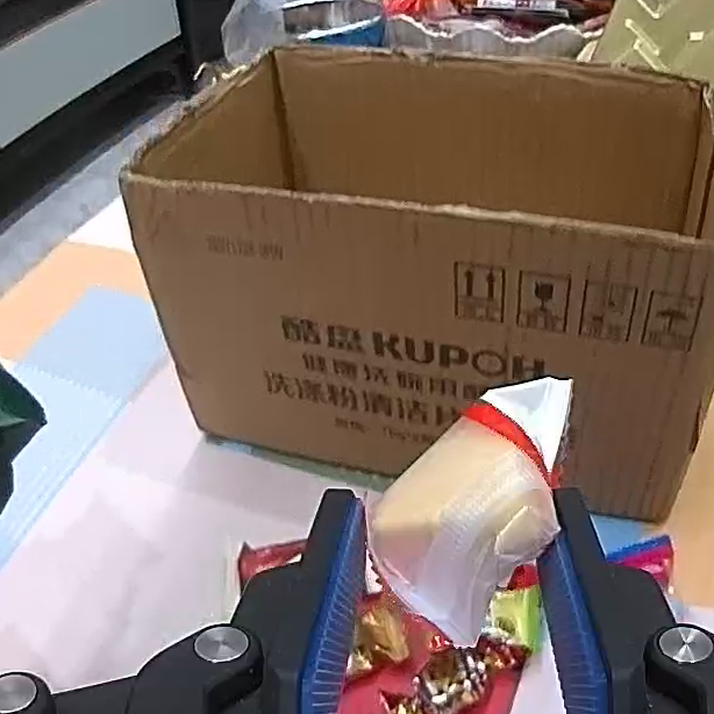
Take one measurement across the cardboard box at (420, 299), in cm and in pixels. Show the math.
Actual size ≈ 20.2 cm
Opposite edges: (390, 473), (463, 56)
Size in pixels = √((463 − 390)² + (473 − 56)²) = 423 px
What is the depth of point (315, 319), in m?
0.267
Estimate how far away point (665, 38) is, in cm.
41.8
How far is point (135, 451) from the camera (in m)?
0.340
